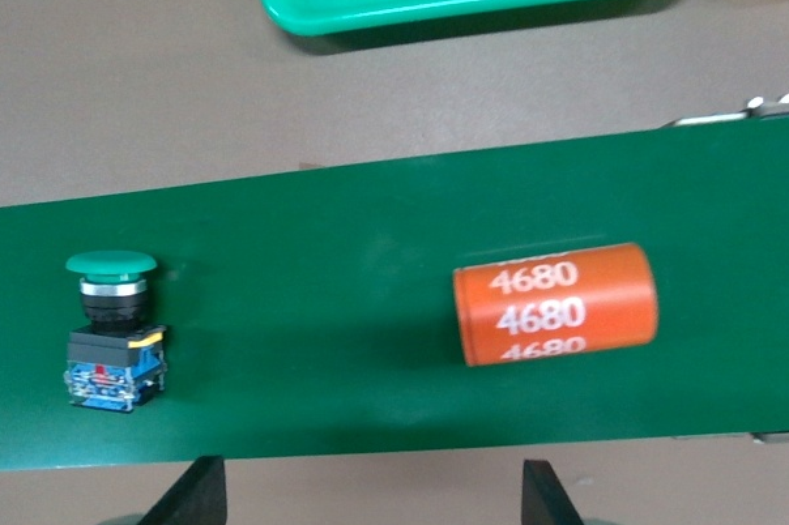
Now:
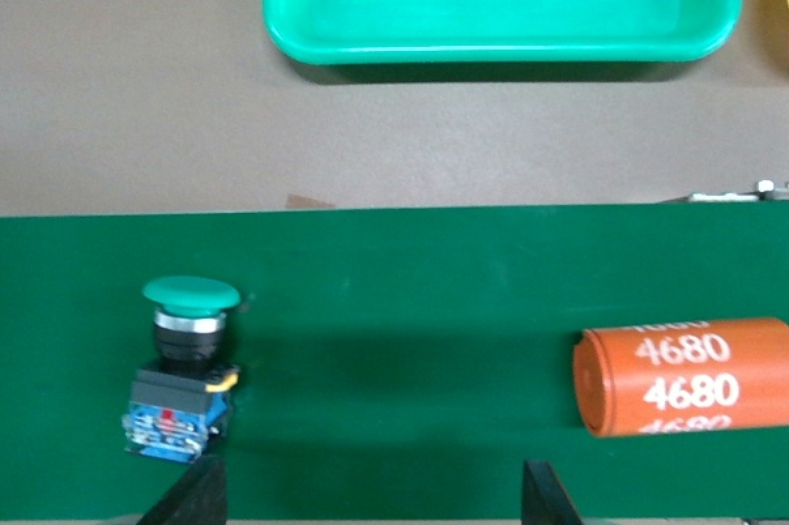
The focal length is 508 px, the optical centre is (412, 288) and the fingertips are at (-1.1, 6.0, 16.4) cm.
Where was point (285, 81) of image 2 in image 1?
[287, 56]
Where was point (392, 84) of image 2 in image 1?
[387, 47]
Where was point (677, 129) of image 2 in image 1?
[671, 60]
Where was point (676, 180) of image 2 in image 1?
[672, 111]
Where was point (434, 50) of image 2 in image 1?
[420, 8]
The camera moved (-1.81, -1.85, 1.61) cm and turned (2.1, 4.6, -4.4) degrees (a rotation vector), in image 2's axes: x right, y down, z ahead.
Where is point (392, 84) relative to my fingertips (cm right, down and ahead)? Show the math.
Same point in image 1: (387, 47)
Lens distortion: small
With the camera's turn undone = (387, 47) rotated by (-2.1, -4.6, 4.4) degrees = (364, 65)
Shift in x = 364 - 392 = -28 px
Pixels from centre = 364 - 412 = -48 px
Depth = (focal length * move right - pixels from centre * move ahead) / shift = (508 * (-1.81) - (-48) * 1.61) / (-28) = (-919.48 - (-77.28)) / (-28) = -842.2 / (-28) = 30.1 cm
Right of the camera = (x - centre x) * depth / focal length = (392 - 412) * 30.1 / 508 = -1.2 cm
Down from the camera = (y - centre y) * depth / focal length = (84 - 288) * 30.1 / 508 = -12.1 cm
From the fingertips = (right, down, depth) - fingertips = (-1.2, -12.1, 30.1) - (-1.1, 6.0, 16.4) = (-0.1, -18.1, 13.7) cm
Would the fingertips close on that exact spot? no
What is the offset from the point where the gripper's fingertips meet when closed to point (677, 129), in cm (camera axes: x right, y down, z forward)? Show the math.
Same point in image 1: (671, 60)
Lens distortion: small
With the camera's turn undone = (671, 60) rotated by (-2.1, -4.6, 4.4) degrees = (633, 108)
Shift in x = 633 - 677 = -44 px
Pixels from centre = 633 - 412 = 221 px
Depth = (focal length * move right - pixels from centre * move ahead) / shift = (508 * (-1.81) - 221 * 1.61) / (-44) = (-919.48 - 355.81) / (-44) = -1275.29 / (-44) = 29.0 cm
Right of the camera ≈ 15.3 cm
Down from the camera ≈ -9.2 cm
From the fingertips = (right, down, depth) - fingertips = (15.3, -9.2, 29.0) - (-1.1, 6.0, 16.4) = (16.4, -15.2, 12.6) cm
Would the fingertips close on that exact spot? no
